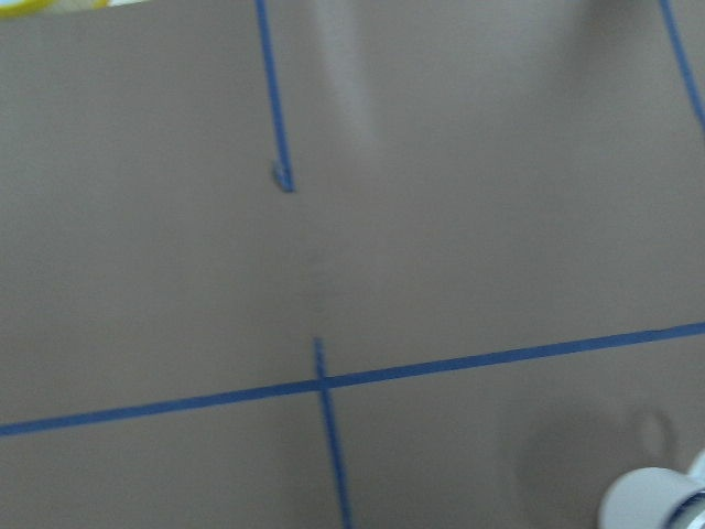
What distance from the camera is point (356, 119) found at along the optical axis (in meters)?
0.485

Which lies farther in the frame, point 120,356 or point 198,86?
point 198,86

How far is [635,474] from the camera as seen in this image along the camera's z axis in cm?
40.6

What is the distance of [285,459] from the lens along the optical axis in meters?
0.434

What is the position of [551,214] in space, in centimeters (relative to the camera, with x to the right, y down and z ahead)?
(18.1, -4.8, 46.6)

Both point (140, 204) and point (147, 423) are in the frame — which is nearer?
point (147, 423)

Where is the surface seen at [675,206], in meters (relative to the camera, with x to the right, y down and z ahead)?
(0.295, -0.055, 0.465)

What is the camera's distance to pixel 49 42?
503 millimetres

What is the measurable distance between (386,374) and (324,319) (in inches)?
2.84

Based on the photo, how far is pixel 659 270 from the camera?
17.92 inches

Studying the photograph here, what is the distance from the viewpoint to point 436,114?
485 mm

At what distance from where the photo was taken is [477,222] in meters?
0.466

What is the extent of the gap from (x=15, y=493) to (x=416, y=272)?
0.395m

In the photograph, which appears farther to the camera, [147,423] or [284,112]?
[284,112]

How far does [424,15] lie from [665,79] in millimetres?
239

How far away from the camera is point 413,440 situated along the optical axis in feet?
1.425

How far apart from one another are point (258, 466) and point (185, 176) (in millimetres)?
269

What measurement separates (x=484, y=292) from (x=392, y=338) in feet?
0.300

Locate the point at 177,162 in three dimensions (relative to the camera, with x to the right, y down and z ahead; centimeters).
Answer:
(-16.4, -9.8, 48.2)

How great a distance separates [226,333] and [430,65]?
0.317m

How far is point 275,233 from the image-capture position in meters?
0.468
